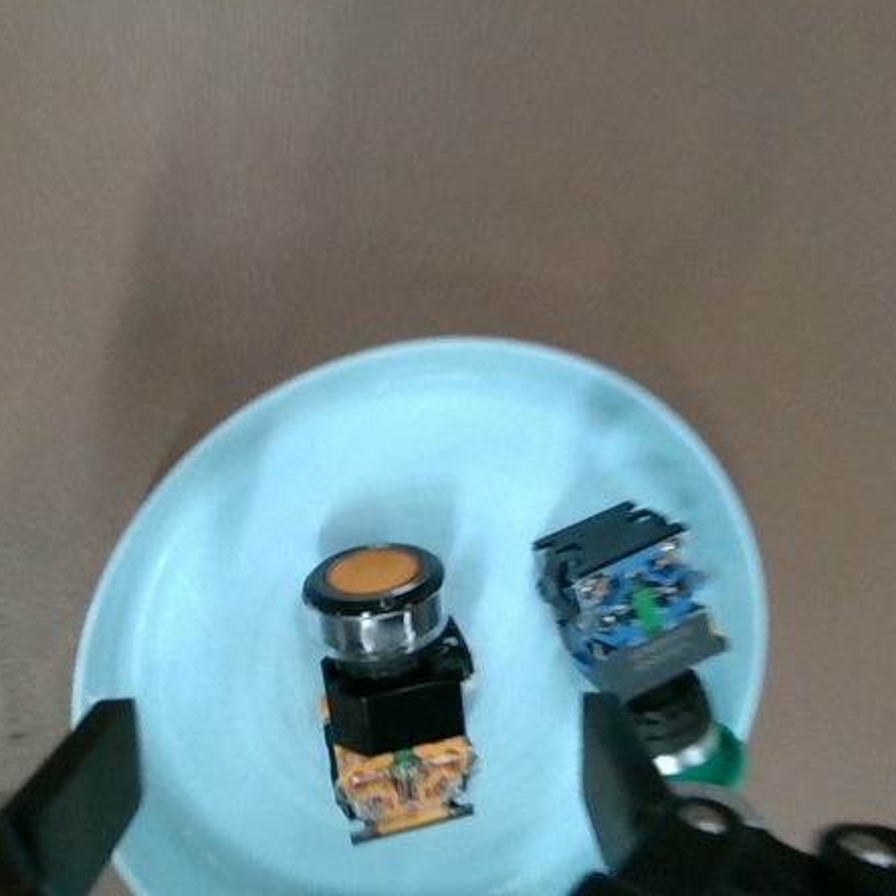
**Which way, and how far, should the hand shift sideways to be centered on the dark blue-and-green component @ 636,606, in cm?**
right 6.7

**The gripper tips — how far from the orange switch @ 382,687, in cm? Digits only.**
2.0

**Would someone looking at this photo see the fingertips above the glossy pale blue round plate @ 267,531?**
no

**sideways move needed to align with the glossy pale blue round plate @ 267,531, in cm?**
left 2.8

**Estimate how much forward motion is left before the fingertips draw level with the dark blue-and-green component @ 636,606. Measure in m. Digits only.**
0.035

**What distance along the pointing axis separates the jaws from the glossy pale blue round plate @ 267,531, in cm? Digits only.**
4.0

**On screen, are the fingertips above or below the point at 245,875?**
above

